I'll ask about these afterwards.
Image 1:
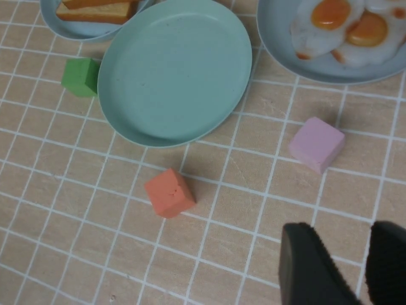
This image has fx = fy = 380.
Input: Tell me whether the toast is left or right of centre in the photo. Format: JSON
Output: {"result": "left"}
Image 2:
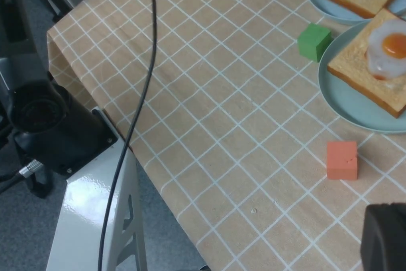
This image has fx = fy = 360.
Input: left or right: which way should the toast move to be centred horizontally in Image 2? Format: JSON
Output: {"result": "left"}
